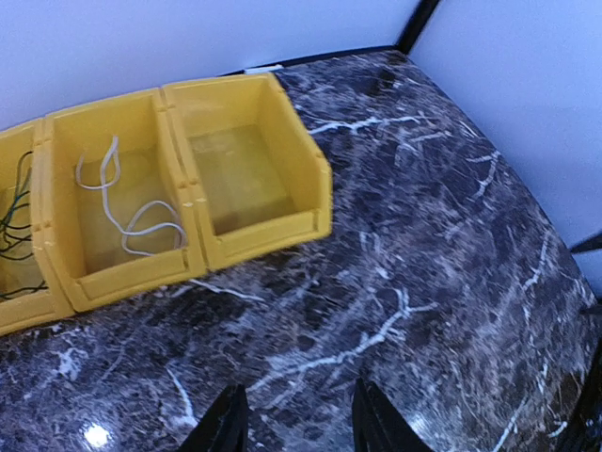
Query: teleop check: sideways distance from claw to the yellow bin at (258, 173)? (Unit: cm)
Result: Left by 4 centimetres
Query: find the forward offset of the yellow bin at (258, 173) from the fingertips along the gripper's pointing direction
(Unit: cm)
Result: 28 centimetres
